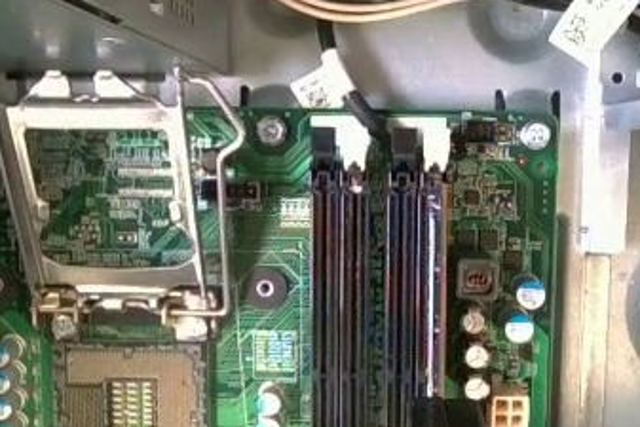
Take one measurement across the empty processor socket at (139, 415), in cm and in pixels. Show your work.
Real size ≈ 3.9 cm
Endpoints: (63, 415), (204, 415)
Apparent size = 204 - 63 = 141 px
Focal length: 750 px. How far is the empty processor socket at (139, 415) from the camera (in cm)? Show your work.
Distance from the camera = focal length × real size / apparent size = 750 × 3.9 / 141 = 20.7 cm
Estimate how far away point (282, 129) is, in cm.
20.3
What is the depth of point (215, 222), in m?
0.203
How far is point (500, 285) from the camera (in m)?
0.206
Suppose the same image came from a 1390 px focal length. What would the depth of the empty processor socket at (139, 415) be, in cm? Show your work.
Distance from the camera = focal length × real size / apparent size = 1390 × 3.9 / 141 = 38.4 cm
